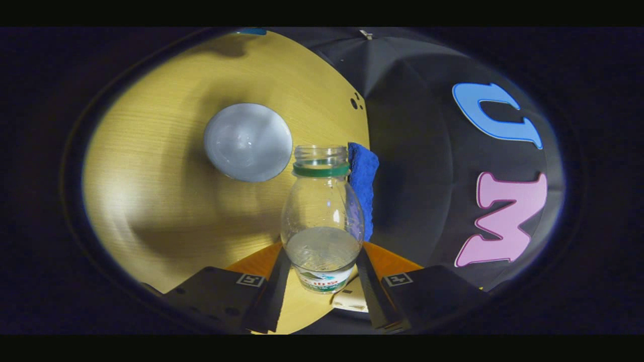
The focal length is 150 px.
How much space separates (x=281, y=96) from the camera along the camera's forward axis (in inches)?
7.74

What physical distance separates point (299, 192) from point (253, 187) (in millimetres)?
101

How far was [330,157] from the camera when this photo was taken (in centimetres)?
8.9

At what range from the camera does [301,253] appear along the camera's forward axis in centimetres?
10.4

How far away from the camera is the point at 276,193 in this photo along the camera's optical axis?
0.655 feet

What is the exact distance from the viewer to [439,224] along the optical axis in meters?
0.330

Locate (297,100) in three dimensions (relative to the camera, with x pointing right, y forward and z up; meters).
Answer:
(-0.046, 0.225, 0.194)

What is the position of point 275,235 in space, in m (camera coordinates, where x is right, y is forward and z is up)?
(-0.064, 0.196, -0.066)

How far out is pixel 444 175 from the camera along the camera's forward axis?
32.4 centimetres

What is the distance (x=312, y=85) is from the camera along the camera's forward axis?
253 millimetres

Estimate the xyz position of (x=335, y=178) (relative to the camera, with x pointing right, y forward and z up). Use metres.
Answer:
(0.008, 0.095, 0.011)

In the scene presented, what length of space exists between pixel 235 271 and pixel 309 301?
276mm

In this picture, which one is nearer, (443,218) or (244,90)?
(244,90)

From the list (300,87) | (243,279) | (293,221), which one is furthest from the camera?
(300,87)

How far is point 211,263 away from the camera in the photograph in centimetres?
11.5

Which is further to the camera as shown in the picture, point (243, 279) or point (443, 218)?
point (443, 218)

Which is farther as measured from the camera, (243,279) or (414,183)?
(414,183)

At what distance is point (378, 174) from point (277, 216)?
0.398 metres

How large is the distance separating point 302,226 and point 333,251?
3.0 cm

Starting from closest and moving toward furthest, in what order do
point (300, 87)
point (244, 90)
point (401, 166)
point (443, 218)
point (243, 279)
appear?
point (243, 279) < point (244, 90) < point (300, 87) < point (443, 218) < point (401, 166)

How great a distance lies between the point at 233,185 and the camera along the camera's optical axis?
5.87 inches

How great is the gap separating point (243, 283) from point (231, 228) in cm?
10.1

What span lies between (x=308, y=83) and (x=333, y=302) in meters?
0.652
